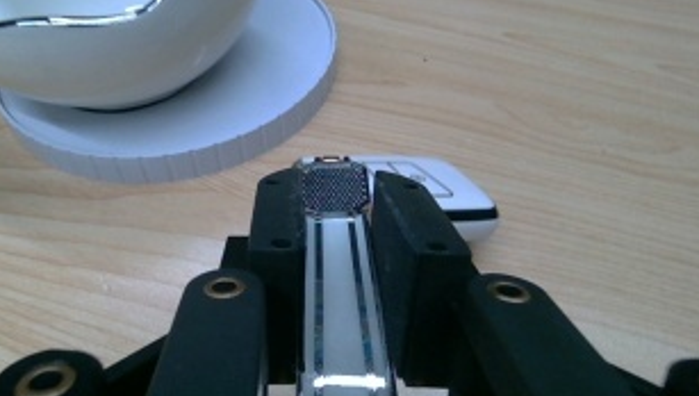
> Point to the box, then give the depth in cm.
The camera can't see the box from here.
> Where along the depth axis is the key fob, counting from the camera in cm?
The distance from the camera to the key fob comes out to 17.8 centimetres.
